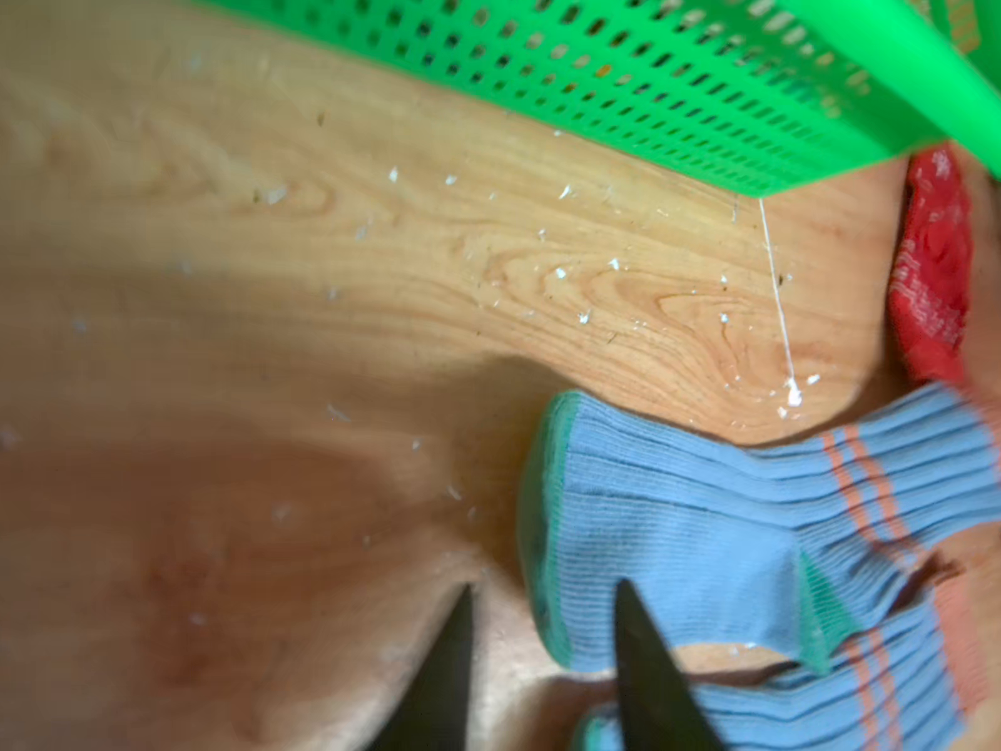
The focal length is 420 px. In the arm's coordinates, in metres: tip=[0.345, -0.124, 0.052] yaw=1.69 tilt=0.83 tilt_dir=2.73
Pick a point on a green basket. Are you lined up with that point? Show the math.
Green basket: at (762, 95)
Where the gripper would land if lowered vertically: (482, 568)
Gap right in the image: about 0.062 m
Gap up in the image: about 0.131 m
Image right, in the arm's axes = (cos(yaw), sin(yaw)) = (cos(1.69), sin(1.69)) = (-0.119, 0.993)
Image up, in the arm's axes = (-sin(yaw), cos(yaw)) = (-0.993, -0.119)
Move = gap right * image right + gap up * image up = 0.062 * (-0.119, 0.993) + 0.131 * (-0.993, -0.119) = (-0.137, 0.046) m
Goal = tip + move = (0.345, -0.124) + (-0.137, 0.046) = (0.208, -0.078) m
Distance to move = sqrt((-0.137)^2 + 0.046^2) = 0.145 m
Lined up (within 0.02 m)? 0.145 >= 0.02, so no
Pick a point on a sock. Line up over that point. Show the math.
Sock: at (900, 692)
Where the gripper would land if lowered vertically: (482, 568)
Gap right in the image: about 0.215 m
Gap up in the image: about -0.074 m
Image right, in the arm's axes = (cos(yaw), sin(yaw)) = (cos(1.69), sin(1.69)) = (-0.119, 0.993)
Image up, in the arm's axes = (-sin(yaw), cos(yaw)) = (-0.993, -0.119)
Move = gap right * image right + gap up * image up = 0.215 * (-0.119, 0.993) + (-0.074) * (-0.993, -0.119) = (0.048, 0.222) m
Goal = tip + move = (0.345, -0.124) + (0.048, 0.222) = (0.393, 0.098) m
Distance to move = sqrt(0.048^2 + 0.222^2) = 0.227 m
Lined up to begin with (within 0.02 m)? 0.227 >= 0.02, so no
